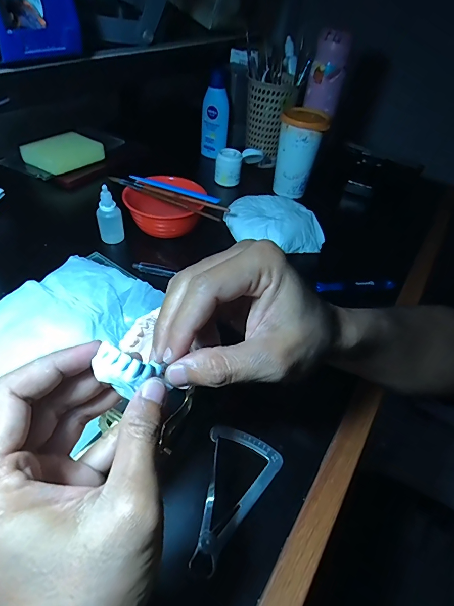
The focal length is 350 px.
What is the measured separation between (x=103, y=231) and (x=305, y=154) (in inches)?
12.88

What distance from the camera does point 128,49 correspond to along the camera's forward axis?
503 millimetres

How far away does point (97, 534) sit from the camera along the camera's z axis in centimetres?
13.8

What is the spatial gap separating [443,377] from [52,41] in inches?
20.94

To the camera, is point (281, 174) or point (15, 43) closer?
point (15, 43)

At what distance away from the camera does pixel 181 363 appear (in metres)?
0.196

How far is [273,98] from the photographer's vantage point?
0.589 metres

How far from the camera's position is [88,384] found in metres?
0.188

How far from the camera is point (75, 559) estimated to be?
0.134 meters

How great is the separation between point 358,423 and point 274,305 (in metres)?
0.166

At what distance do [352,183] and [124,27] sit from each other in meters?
0.425

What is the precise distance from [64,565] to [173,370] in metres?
0.094

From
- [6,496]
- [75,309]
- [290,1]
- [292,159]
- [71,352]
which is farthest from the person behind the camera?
[290,1]

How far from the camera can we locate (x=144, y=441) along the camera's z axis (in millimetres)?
164

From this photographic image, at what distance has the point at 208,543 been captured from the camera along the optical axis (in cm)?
23.9

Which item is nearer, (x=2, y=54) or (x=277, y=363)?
(x=277, y=363)

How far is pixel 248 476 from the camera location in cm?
27.6

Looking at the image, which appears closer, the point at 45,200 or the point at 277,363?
the point at 277,363

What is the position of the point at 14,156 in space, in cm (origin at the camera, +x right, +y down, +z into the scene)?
(-35.1, -24.2, 58.0)

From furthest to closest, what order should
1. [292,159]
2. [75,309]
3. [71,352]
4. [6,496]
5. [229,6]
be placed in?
[229,6] → [292,159] → [75,309] → [71,352] → [6,496]

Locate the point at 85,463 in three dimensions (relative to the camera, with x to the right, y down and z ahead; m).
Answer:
(-0.078, 0.088, 0.193)

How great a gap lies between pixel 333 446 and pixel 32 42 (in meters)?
0.502

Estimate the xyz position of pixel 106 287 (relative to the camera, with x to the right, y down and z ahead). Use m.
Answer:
(-0.132, -0.017, 0.385)
